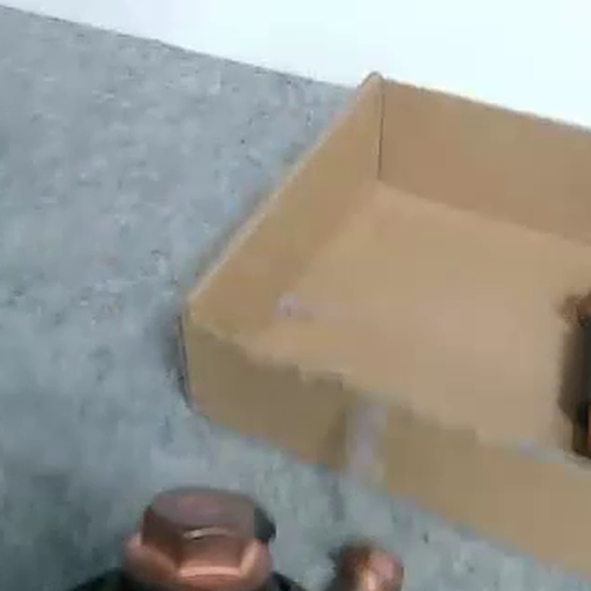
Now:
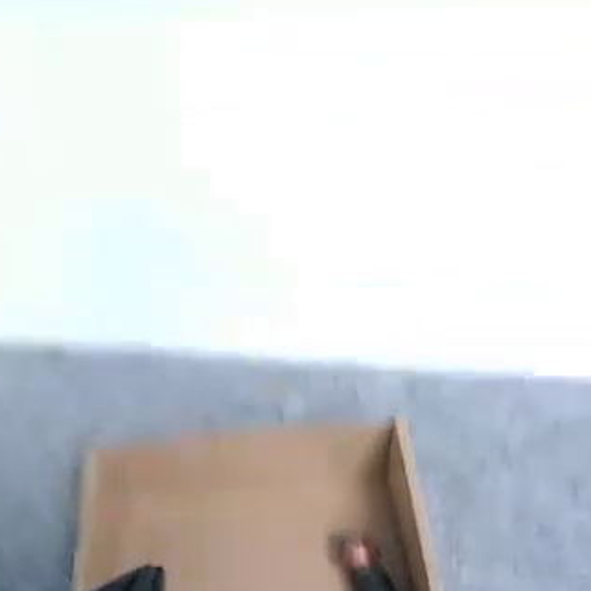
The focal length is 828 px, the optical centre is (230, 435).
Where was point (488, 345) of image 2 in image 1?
out of view
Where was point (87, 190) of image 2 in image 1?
out of view
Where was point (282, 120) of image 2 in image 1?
out of view
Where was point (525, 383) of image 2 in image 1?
out of view
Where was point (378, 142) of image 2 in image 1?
out of view
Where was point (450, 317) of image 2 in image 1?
out of view
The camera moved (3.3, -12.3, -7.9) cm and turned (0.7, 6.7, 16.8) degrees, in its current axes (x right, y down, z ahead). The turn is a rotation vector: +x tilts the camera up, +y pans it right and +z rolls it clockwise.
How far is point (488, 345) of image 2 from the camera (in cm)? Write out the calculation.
Same point in image 1: out of view, so can't triangulate
Estimated depth ≈ 44.8 cm
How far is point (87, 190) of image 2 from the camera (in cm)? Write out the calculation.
Same point in image 1: out of view, so can't triangulate
Estimated depth ≈ 41.2 cm
